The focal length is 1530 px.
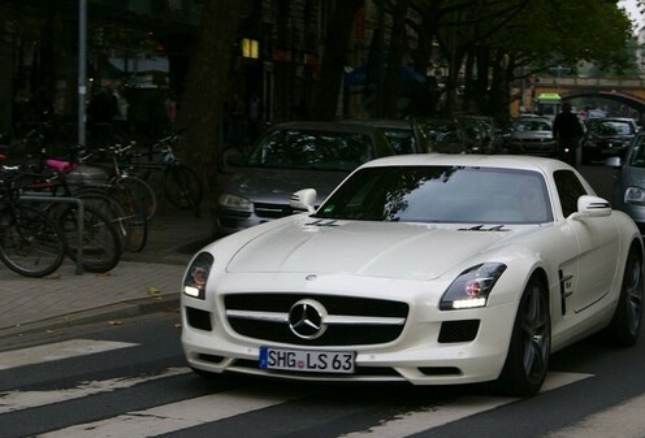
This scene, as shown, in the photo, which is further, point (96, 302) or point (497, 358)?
point (96, 302)

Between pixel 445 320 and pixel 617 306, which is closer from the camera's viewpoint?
pixel 445 320

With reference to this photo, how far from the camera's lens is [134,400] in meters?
8.73

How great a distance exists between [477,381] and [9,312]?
199 inches

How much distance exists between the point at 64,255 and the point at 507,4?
53.2 m

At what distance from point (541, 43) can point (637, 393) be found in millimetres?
71746

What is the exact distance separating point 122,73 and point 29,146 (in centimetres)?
1247

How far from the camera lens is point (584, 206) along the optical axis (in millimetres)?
10106

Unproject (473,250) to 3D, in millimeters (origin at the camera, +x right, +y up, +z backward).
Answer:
(875, -180, -8820)

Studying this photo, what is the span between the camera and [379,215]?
10009 millimetres

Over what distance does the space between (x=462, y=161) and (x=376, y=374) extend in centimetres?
264

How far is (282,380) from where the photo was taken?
8.53 meters

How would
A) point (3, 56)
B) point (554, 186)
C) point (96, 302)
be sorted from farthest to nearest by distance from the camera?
point (3, 56), point (96, 302), point (554, 186)

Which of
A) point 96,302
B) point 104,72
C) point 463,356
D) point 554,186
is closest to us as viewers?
point 463,356

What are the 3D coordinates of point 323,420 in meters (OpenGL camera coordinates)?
(0.00, -1.07, -8.10)

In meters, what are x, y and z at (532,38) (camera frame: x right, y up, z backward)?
(10.44, 8.98, -76.06)

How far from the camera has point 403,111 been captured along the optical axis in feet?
155

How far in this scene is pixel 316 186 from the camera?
55.0ft

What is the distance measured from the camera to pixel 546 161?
10.7 metres

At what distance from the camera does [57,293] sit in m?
13.2

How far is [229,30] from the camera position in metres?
21.4

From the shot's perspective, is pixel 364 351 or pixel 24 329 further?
pixel 24 329

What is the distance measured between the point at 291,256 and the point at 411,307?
0.91m
